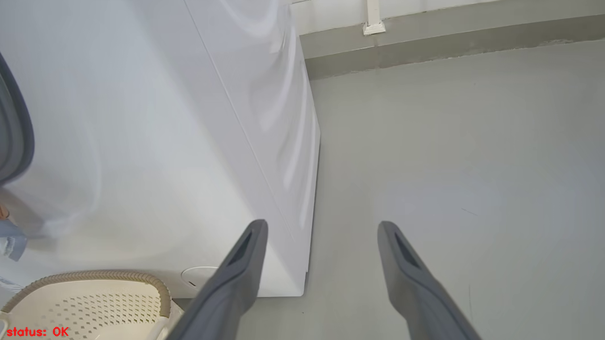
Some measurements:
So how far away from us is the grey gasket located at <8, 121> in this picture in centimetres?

21.4 centimeters

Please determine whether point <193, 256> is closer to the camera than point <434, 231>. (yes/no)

yes

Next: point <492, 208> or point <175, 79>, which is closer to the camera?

point <175, 79>

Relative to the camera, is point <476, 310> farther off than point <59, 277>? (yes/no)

no

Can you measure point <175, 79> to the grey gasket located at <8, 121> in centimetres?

16.9 centimeters

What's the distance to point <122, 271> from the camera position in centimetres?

33.4 centimeters

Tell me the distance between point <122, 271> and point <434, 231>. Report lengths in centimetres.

41.4 centimeters

